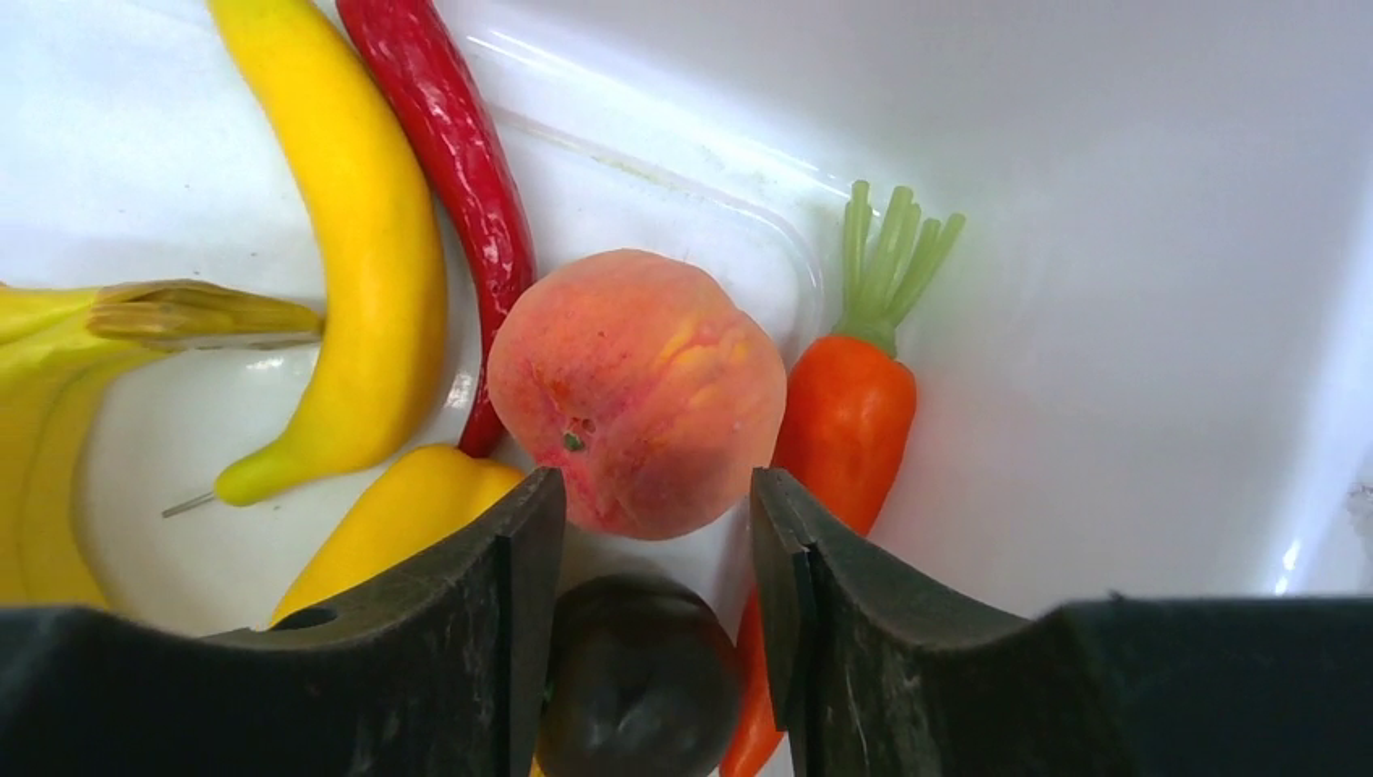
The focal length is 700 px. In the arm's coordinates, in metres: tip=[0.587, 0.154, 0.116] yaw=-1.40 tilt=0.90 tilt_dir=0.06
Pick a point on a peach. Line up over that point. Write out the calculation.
Peach: at (638, 389)
Where the gripper would land: (654, 474)
Offset right in the image ≈ -0.004 m
Offset up in the image ≈ 0.019 m
Image right, in the arm's axes = (cos(yaw), sin(yaw)) = (cos(-1.40), sin(-1.40)) = (0.170, -0.985)
Image up, in the arm's axes = (-sin(yaw), cos(yaw)) = (0.985, 0.170)
Move = offset right × image right + offset up × image up = -0.004 × (0.170, -0.985) + 0.019 × (0.985, 0.170) = (0.018, 0.007) m
New position = tip + move = (0.587, 0.154) + (0.018, 0.007) = (0.605, 0.161) m
Length of the move = √(0.018² + 0.007²) = 0.019 m
Lined up to begin with (within 0.02 m)? 0.019 < 0.02, so yes
